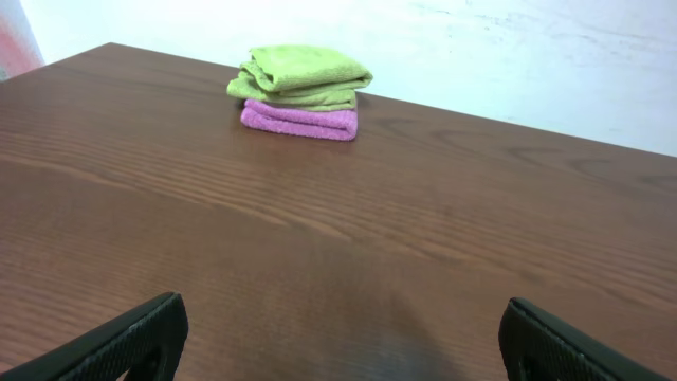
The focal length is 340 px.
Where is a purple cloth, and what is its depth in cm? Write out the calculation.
Pixel: (330, 125)
Edges: (241, 114), (357, 126)
Size in pixels = √((357 - 241)² + (126 - 114)²) = 117 px
True size ≈ 15.3 cm
Distance = focal length · true size / size in pixels = 340 · 15.3 / 117 = 44.5 cm
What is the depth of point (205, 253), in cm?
29.2
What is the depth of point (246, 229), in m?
0.319
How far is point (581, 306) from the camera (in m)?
0.297
